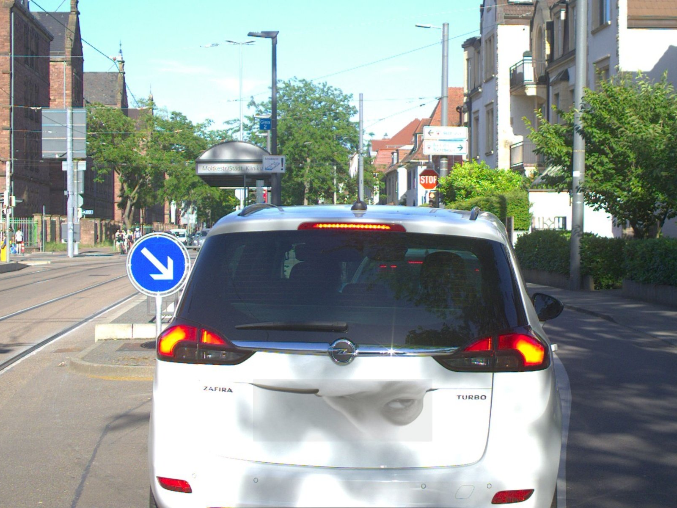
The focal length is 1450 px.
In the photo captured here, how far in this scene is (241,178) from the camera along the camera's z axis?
117ft

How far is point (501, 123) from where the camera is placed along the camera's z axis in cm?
7015

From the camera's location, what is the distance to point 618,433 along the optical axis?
11.3 metres

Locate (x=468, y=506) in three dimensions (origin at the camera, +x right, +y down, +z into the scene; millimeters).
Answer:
(512, 986, 5713)

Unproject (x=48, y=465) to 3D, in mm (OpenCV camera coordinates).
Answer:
(-1866, 1344, 9317)

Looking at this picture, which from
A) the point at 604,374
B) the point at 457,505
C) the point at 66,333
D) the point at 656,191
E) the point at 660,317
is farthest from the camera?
the point at 656,191

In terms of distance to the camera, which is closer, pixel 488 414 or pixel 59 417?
pixel 488 414

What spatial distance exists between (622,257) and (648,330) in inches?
446

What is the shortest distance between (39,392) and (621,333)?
1111cm

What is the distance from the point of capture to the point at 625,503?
333 inches

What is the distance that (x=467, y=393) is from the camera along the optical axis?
5817mm

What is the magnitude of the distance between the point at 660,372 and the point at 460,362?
10.9m

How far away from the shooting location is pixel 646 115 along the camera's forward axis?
31177mm

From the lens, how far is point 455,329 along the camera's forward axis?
5.85 metres

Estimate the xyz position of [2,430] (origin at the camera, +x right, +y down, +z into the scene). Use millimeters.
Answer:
(-2539, 1325, 10950)

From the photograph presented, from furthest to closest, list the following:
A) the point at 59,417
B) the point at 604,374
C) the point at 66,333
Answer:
1. the point at 66,333
2. the point at 604,374
3. the point at 59,417

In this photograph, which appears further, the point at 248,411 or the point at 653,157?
the point at 653,157

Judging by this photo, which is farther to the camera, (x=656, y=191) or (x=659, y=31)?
(x=659, y=31)

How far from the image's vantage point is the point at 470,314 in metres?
5.76

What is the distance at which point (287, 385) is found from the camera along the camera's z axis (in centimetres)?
580

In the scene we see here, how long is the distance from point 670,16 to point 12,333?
34060mm

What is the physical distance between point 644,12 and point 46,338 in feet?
112

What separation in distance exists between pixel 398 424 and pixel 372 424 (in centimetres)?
17
